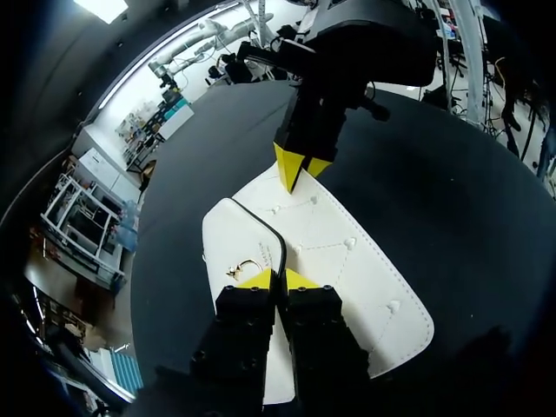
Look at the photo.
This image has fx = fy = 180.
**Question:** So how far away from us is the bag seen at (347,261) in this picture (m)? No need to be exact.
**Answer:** That's 0.11 meters.

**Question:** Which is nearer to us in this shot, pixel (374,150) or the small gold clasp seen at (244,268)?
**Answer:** Pretty sure it's the small gold clasp seen at (244,268).

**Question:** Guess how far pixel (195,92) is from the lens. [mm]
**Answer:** Roughly 3835 millimeters from the viewpoint.

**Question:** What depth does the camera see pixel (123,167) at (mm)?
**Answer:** I'd estimate 3571 millimeters.

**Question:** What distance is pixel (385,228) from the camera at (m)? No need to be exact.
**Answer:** 0.15 meters.

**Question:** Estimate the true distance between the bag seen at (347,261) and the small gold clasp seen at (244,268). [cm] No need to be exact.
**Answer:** It's about 8 centimeters.

